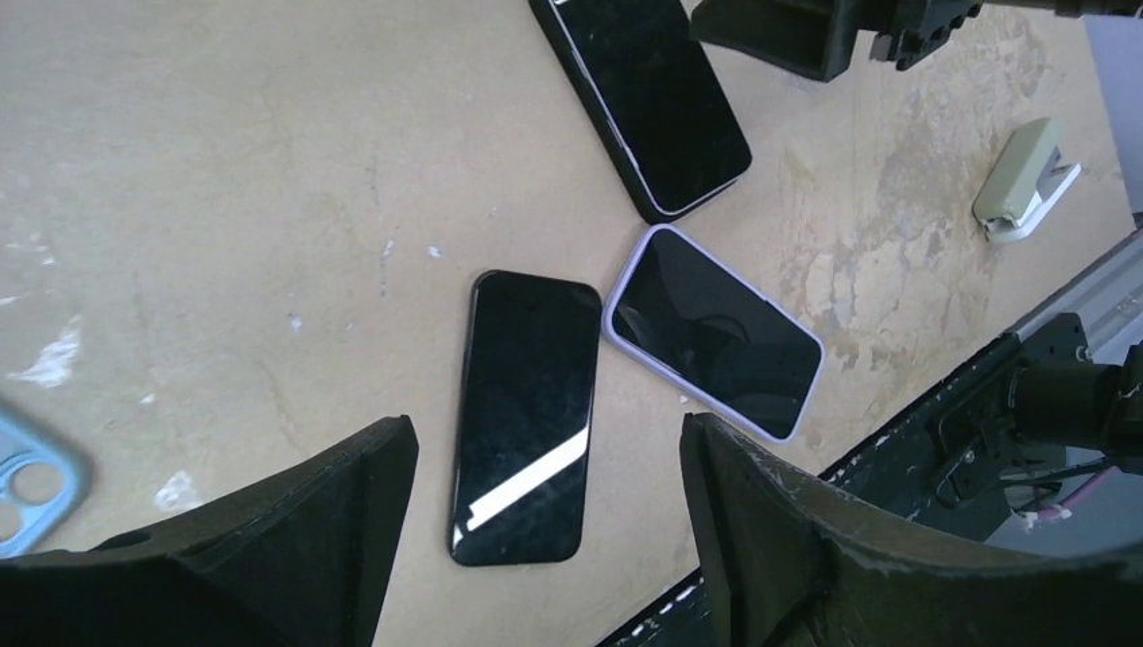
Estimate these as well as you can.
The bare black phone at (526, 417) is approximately 6.9 cm in width.
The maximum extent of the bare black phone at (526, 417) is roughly 14.4 cm.
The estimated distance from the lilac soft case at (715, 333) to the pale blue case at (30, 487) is 31.7 cm.
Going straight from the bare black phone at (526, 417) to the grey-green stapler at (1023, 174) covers 42.4 cm.
